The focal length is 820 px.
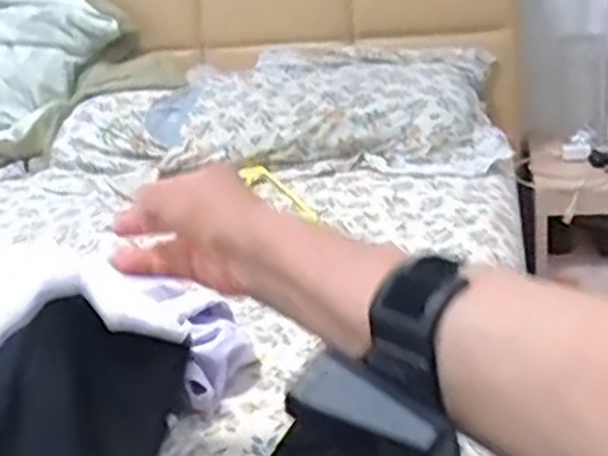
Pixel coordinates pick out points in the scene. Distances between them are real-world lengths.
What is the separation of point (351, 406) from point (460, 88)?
1.04 m

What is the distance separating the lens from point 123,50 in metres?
1.60

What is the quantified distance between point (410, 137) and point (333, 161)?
0.12 metres

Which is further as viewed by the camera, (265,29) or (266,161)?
(265,29)

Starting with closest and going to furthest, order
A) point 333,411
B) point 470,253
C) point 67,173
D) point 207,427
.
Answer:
1. point 333,411
2. point 207,427
3. point 470,253
4. point 67,173

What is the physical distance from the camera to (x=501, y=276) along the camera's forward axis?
337mm

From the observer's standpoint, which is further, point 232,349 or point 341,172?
point 341,172

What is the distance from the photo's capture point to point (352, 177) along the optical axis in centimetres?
120.8

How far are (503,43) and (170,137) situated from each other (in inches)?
24.58

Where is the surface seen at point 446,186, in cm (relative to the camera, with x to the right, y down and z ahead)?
(19.3, -5.6, 112.6)

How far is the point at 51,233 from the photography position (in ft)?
3.64

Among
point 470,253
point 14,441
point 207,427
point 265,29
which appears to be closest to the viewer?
point 14,441

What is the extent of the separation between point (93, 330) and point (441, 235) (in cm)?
51.6

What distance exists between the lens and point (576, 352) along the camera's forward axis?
29.7 centimetres

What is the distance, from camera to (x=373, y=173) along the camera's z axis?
1.21m

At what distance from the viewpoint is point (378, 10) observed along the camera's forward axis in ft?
5.27

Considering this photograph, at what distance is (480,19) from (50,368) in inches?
47.45

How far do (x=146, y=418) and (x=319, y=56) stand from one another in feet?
3.46

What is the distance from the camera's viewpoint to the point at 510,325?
0.32 m

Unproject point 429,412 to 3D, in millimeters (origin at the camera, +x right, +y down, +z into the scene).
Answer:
(50, 73, 329)

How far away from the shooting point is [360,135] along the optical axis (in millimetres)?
1237

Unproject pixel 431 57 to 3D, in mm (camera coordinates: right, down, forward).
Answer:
(216, -288, 1400)
